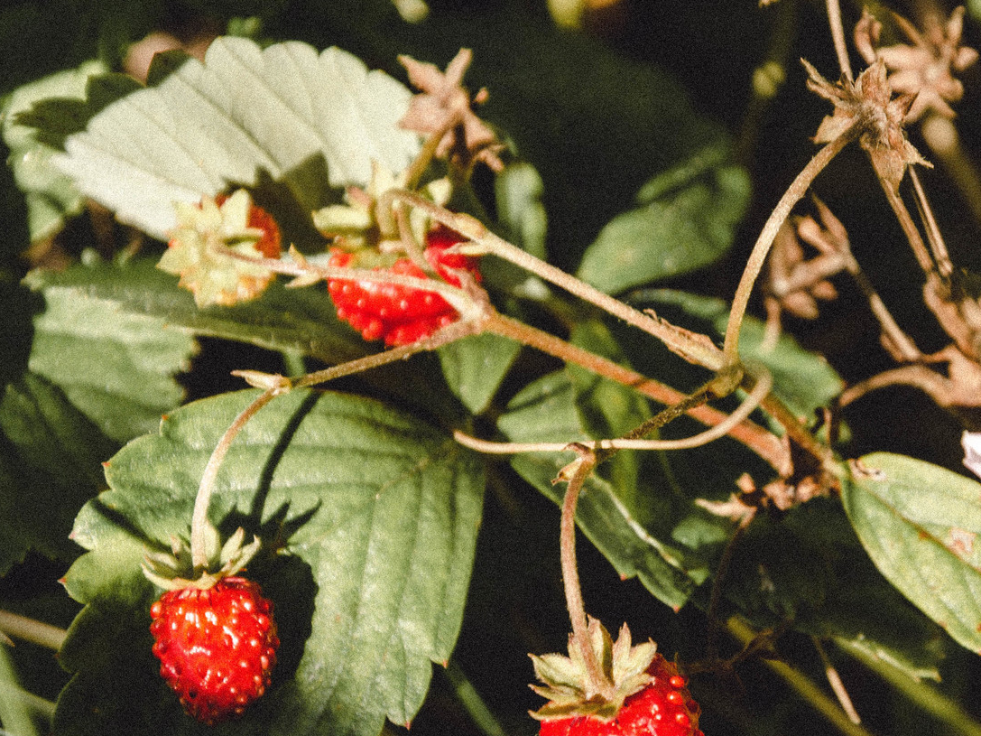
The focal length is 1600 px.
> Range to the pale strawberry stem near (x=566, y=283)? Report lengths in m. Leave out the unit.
0.135
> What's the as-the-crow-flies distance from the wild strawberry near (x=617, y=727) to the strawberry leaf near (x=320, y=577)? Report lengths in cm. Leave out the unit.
3.3
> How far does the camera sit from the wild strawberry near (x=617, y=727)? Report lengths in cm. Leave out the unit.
13.1
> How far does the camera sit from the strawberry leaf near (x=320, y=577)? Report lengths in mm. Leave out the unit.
146
